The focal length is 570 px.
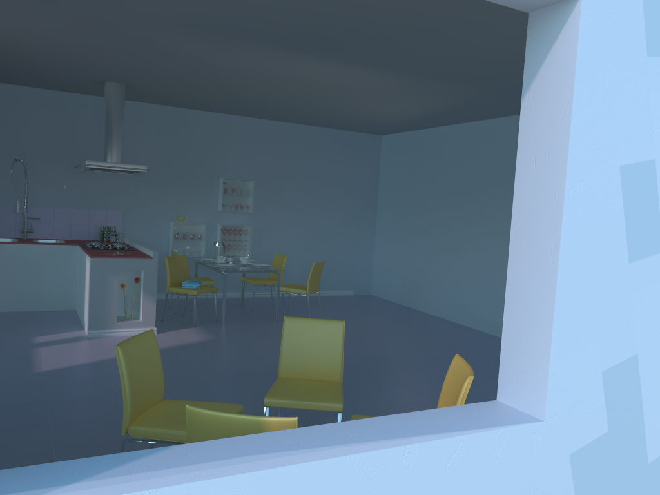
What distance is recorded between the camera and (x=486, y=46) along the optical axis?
13.0 feet

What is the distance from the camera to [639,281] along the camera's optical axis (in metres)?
1.89

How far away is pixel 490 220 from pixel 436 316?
156cm

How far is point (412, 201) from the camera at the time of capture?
26.4ft

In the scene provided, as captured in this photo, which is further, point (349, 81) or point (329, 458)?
point (349, 81)

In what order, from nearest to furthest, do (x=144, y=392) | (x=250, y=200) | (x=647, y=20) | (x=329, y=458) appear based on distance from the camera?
1. (x=329, y=458)
2. (x=647, y=20)
3. (x=144, y=392)
4. (x=250, y=200)

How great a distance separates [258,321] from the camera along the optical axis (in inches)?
254

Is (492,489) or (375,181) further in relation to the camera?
(375,181)

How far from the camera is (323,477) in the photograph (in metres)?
1.38

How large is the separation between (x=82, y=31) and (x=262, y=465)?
3.93 m

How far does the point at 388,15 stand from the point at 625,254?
7.29 feet

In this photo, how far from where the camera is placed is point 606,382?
1860 mm

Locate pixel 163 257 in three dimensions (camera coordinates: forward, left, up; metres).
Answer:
(7.47, 2.18, -0.13)

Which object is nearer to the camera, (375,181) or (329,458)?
(329,458)

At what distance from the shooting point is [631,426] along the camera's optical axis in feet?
6.38

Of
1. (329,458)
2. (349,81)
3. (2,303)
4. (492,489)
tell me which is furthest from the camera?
(2,303)

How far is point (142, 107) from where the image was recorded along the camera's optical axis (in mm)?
7185

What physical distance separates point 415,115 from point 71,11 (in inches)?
164

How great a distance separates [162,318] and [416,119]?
12.7ft

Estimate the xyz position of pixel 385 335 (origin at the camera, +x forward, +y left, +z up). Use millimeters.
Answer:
(6129, -598, -943)

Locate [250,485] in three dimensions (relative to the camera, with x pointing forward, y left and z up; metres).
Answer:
(1.29, 0.18, -0.54)

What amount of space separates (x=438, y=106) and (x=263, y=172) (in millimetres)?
2807

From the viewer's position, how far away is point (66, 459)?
9.27ft
